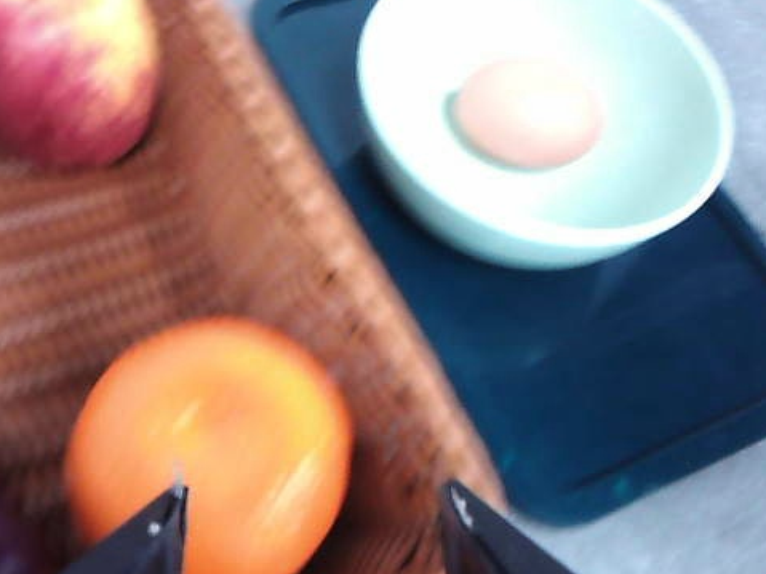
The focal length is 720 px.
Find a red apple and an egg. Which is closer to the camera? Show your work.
Red apple: pixel (53, 48), depth ≈ 22.5 cm
Egg: pixel (526, 112), depth ≈ 32.3 cm
Depths: 22.5 < 32.3
Closer: red apple
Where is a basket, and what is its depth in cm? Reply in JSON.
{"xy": [269, 235], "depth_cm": 24.1}
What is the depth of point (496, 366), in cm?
28.2
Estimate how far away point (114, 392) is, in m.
0.194
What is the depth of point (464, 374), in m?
0.278
